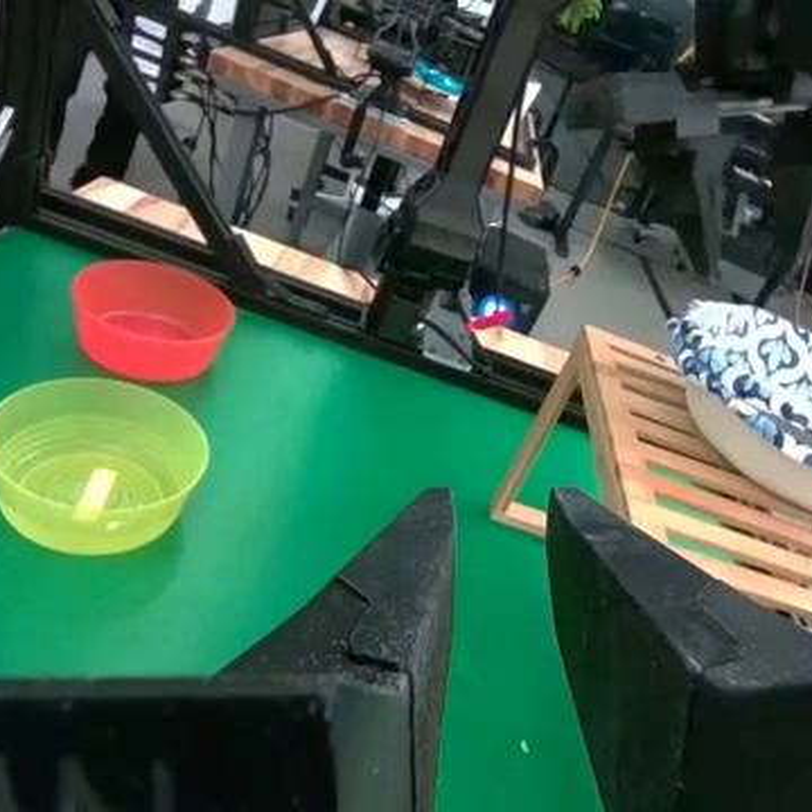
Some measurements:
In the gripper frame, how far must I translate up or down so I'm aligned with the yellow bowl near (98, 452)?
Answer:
0.139m down.
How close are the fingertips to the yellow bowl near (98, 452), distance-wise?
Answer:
0.437m.
